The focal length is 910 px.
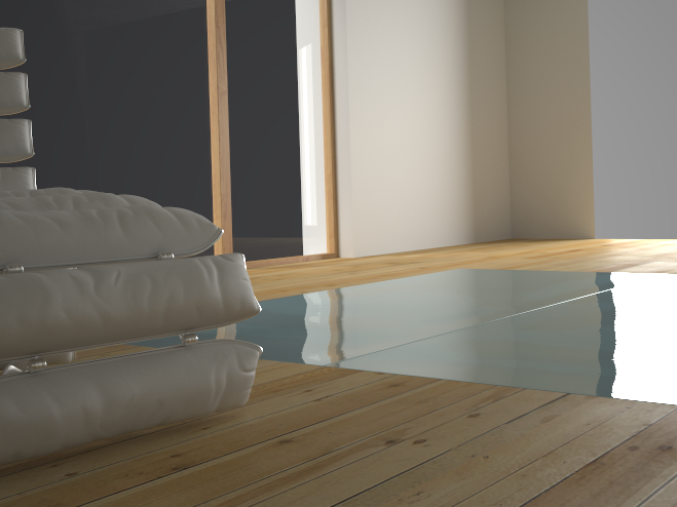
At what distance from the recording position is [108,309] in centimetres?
149

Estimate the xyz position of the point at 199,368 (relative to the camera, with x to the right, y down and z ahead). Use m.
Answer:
(-0.24, 0.20, 1.62)

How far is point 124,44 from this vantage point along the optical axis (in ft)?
15.2

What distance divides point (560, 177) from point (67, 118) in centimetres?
412

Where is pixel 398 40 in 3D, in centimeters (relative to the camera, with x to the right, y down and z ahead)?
(41, -147, 620)

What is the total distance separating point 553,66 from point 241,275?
234 inches

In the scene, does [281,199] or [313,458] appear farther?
[281,199]

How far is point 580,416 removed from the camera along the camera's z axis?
1606mm

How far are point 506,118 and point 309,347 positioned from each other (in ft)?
17.5

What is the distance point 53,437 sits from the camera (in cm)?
143

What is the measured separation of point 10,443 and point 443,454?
2.11 ft

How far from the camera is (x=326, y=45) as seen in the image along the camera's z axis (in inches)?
230

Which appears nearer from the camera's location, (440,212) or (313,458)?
(313,458)

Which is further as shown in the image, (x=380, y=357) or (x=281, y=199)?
(x=281, y=199)

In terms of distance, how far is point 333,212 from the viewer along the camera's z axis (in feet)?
19.3

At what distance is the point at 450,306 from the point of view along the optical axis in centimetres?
320

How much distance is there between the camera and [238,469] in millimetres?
1392

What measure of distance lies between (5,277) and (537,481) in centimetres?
84

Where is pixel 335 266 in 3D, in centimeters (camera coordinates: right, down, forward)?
(-2, 7, 521)

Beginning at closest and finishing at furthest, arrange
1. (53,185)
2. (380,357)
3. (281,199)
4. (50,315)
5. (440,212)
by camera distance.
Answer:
1. (50,315)
2. (380,357)
3. (53,185)
4. (281,199)
5. (440,212)

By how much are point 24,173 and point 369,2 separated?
365cm

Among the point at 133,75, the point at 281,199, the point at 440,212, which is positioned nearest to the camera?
the point at 133,75

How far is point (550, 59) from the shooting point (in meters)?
7.13
